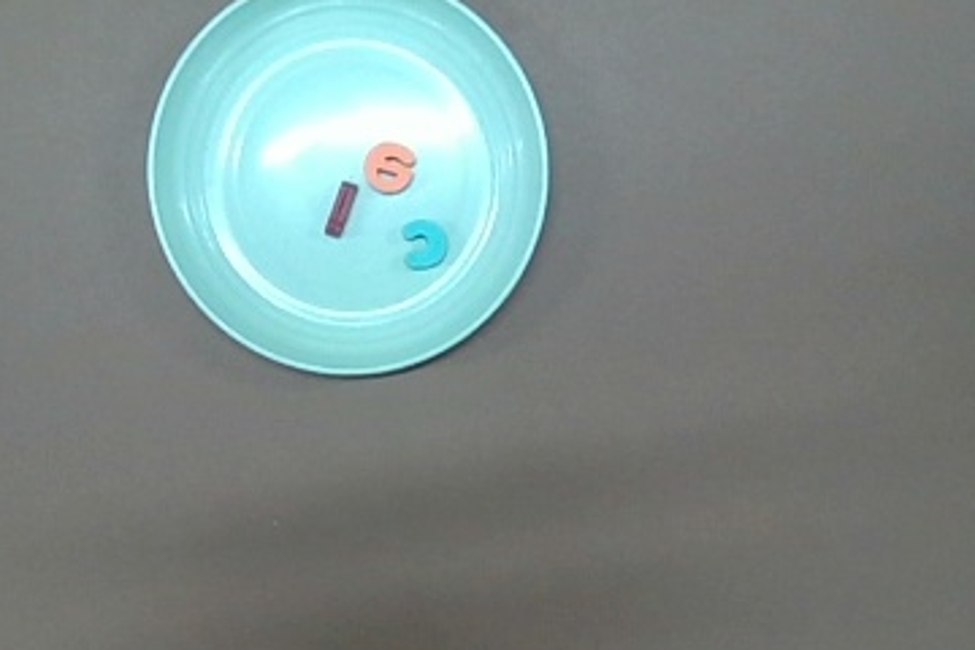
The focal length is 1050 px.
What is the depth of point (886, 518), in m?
0.564
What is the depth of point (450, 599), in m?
0.570
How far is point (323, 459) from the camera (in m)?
0.560
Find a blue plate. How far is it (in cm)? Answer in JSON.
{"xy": [329, 66], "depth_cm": 52.5}
